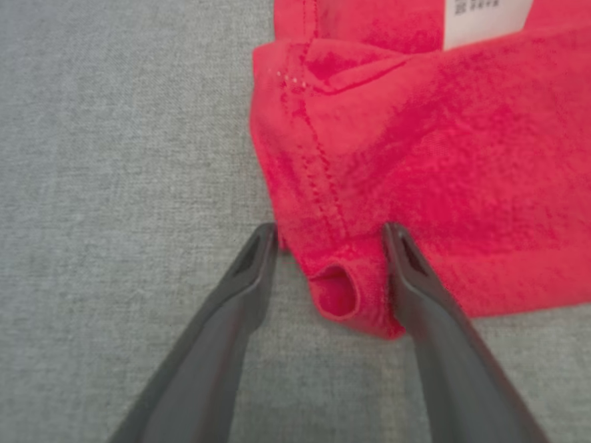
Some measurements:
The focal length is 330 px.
In this picture, how far from the camera is the spot at pixel x=578, y=215?
1: 3.4 inches
2: 7.3 inches
1
In this picture, how far from the camera is the spot at pixel x=528, y=364?
1: 3.1 inches
2: 4.9 inches
1
In this picture, how far from the camera is the spot at pixel x=38, y=318?
1: 1.0 inches
2: 4.1 inches
3: 8.5 inches
4: 2.0 inches
2
In this picture, how far from the camera is the spot at pixel x=540, y=68?
1: 5.6 inches
2: 8.1 inches
3: 11.9 inches
4: 3.8 inches
4
